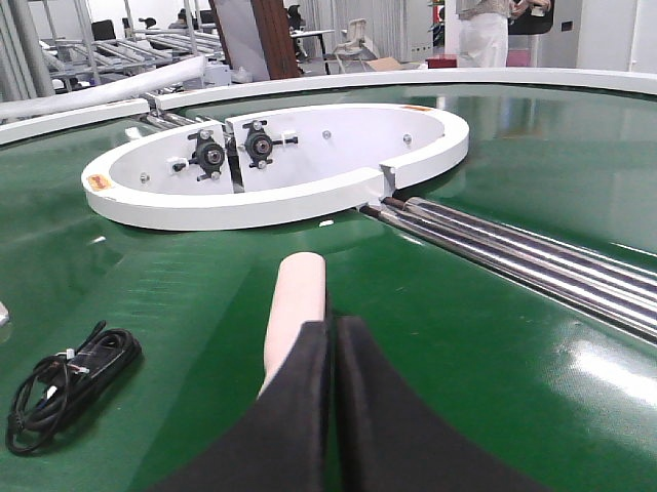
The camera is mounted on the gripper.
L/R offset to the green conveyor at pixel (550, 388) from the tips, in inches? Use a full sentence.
Laterally, the green conveyor at pixel (550, 388) lies away from the gripper tips by 5.8 inches to the right.

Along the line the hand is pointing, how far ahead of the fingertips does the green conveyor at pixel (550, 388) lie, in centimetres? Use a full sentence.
Projected onto the approach axis, the distance from the fingertips to the green conveyor at pixel (550, 388) comes to 17.4 centimetres.

